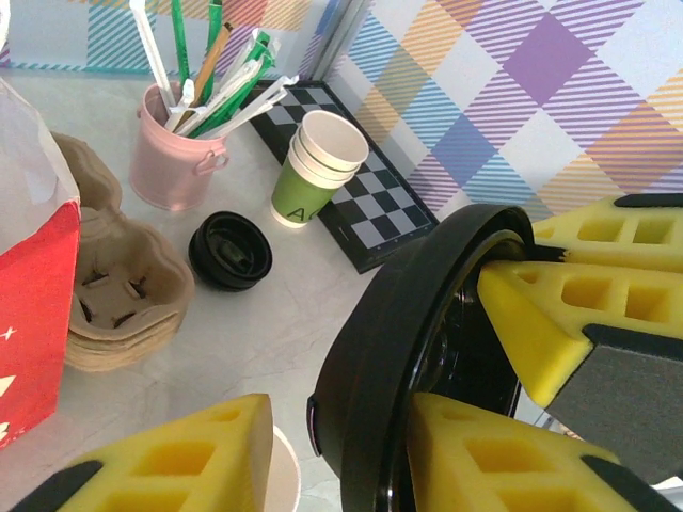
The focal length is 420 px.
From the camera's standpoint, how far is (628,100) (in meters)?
0.532

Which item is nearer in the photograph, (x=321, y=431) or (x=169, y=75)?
(x=321, y=431)

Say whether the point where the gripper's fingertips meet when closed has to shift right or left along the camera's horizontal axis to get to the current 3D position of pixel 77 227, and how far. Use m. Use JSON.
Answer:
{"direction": "left", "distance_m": 0.111}

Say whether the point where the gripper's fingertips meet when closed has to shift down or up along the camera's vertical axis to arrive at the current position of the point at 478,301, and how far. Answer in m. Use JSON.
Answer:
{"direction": "up", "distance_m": 0.022}

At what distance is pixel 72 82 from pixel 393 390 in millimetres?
646

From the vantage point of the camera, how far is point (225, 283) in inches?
17.48

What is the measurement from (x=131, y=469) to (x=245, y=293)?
17.04 inches

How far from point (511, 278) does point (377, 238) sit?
48.4 centimetres

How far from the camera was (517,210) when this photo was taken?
9.8 cm

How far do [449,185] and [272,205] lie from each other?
337mm

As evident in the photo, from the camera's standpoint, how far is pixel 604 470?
0.059 m

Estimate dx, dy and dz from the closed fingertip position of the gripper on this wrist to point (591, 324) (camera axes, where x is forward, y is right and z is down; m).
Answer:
(0.001, 0.057, -0.020)

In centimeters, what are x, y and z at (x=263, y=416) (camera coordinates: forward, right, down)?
(8.1, -1.4, 3.1)

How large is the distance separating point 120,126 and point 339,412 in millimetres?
573

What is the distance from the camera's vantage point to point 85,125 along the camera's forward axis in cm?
51.8

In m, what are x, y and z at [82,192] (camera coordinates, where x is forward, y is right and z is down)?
(0.382, -0.233, -0.060)

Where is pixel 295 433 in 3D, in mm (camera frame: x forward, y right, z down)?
(421, -41, 178)

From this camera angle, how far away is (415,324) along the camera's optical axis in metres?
0.071

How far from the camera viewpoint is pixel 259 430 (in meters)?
0.078

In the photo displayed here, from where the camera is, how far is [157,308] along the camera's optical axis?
326 millimetres

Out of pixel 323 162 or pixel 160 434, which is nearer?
pixel 160 434

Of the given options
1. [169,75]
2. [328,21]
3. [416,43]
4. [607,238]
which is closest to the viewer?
[607,238]

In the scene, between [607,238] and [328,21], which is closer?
[607,238]

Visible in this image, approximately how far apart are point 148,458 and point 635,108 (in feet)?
2.160

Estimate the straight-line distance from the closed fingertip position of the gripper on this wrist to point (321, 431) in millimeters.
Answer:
6

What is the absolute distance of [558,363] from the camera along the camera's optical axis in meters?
0.099

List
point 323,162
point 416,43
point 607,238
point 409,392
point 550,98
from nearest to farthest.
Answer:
point 409,392, point 607,238, point 323,162, point 550,98, point 416,43
